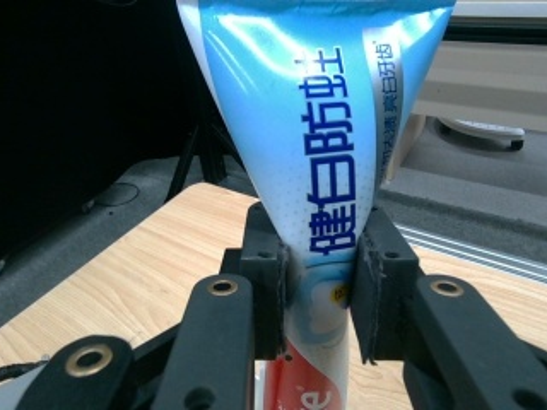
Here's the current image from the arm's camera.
Say the depth of the toothpaste tube located at <320, 171>. 75 mm
How far away does the surface at <457, 178> sit from the point where this was shot? 1588 mm
Tell me the distance from the camera to the surface at <223, 64>. 71 mm
Tell me which of the surface at <469, 52> and the surface at <517, 304> sits nearer to the lens. the surface at <517, 304>
From the camera, how far is the surface at <4, 122>? 1207 mm
Looking at this photo, would you say the surface at <523, 176> is nearer to the camera than the surface at <546, 40>? Reply YES or NO. NO
